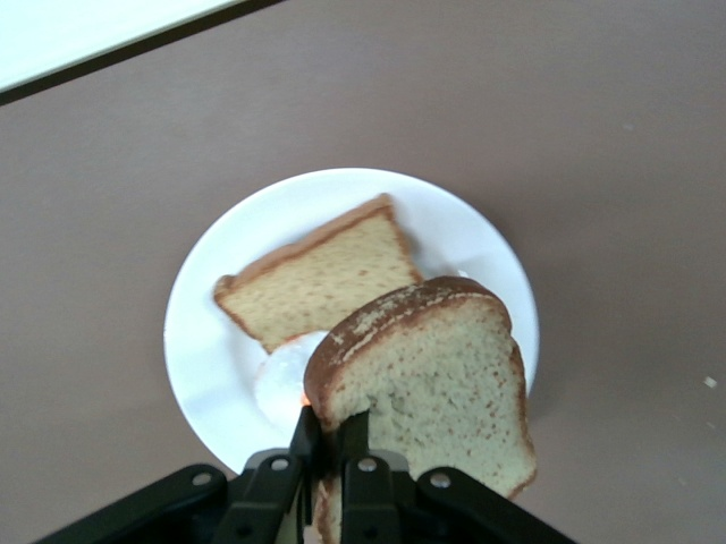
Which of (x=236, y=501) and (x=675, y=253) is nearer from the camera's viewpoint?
(x=236, y=501)

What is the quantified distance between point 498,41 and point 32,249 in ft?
1.039

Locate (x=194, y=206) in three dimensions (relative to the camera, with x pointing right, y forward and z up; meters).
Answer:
(-0.107, 0.275, 0.042)

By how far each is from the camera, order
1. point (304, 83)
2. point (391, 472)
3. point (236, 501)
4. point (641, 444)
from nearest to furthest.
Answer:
1. point (236, 501)
2. point (391, 472)
3. point (304, 83)
4. point (641, 444)

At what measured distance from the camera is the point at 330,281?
0.245 meters

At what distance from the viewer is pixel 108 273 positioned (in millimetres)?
284

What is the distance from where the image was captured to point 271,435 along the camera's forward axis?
0.923 ft

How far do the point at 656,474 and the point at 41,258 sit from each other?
462mm

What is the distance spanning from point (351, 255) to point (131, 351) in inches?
6.84

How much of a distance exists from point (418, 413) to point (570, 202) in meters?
0.190

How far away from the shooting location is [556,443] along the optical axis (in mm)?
323

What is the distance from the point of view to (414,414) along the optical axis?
0.158m

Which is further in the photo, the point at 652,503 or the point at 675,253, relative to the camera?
the point at 652,503

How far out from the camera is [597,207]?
0.280m

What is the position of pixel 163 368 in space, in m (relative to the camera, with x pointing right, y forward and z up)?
(-0.139, 0.301, -0.065)

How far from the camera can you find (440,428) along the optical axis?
0.166 metres

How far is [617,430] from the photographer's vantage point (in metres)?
0.320
